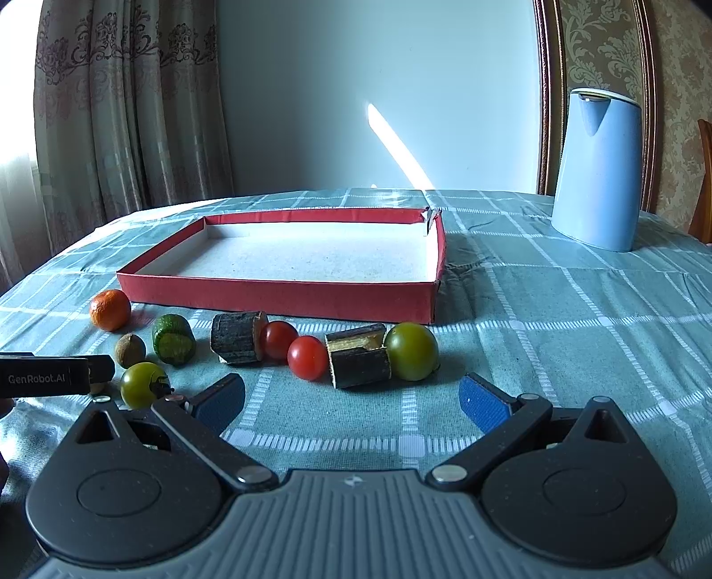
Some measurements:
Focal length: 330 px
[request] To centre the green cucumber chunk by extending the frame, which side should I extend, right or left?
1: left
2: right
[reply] 1
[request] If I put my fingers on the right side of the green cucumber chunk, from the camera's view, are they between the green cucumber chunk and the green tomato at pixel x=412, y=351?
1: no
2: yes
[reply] 2
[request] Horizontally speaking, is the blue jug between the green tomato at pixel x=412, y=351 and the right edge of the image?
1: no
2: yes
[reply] 2
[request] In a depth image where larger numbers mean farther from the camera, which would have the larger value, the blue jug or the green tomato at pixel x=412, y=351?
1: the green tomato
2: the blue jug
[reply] 2
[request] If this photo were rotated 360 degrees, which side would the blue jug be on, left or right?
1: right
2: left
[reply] 1
